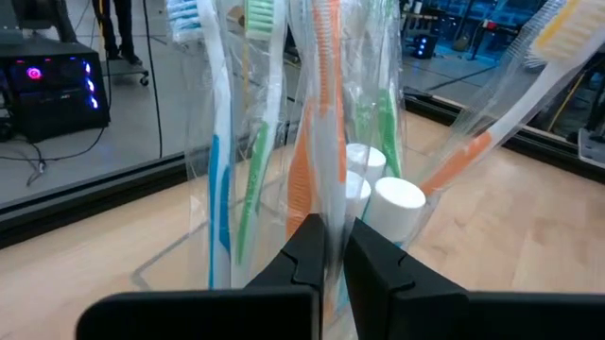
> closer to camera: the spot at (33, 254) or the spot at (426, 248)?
The spot at (33, 254).
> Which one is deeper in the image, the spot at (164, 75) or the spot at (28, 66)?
The spot at (164, 75).
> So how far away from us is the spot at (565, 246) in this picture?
27.4 cm.
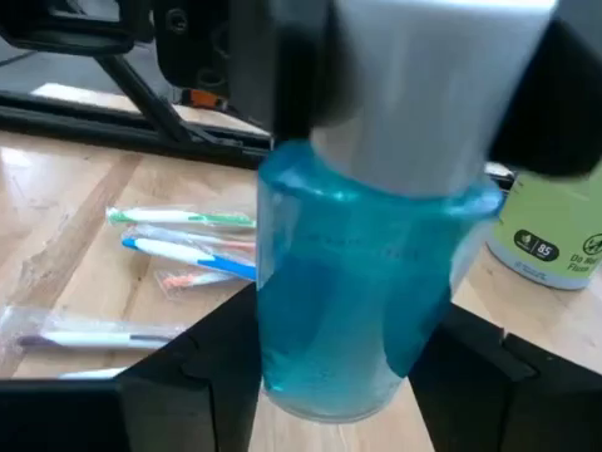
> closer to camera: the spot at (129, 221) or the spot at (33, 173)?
The spot at (129, 221).
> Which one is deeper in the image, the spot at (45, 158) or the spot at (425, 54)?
The spot at (45, 158).
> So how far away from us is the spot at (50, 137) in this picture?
43.8 cm.
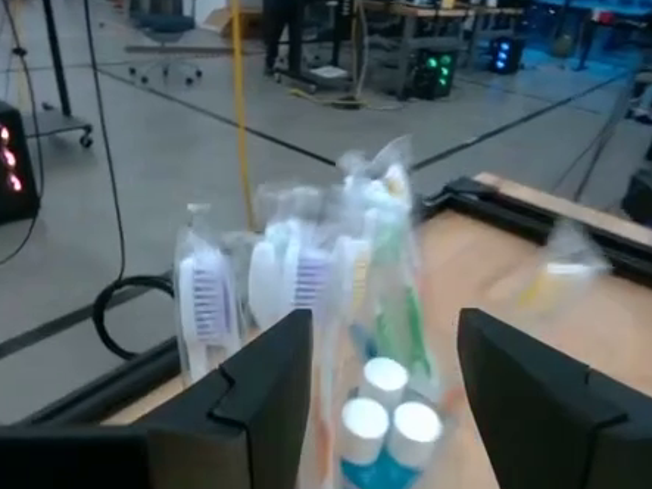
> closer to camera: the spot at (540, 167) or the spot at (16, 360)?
The spot at (16, 360).
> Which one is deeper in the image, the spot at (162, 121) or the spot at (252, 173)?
The spot at (162, 121).
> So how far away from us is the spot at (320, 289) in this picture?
17.5 cm.
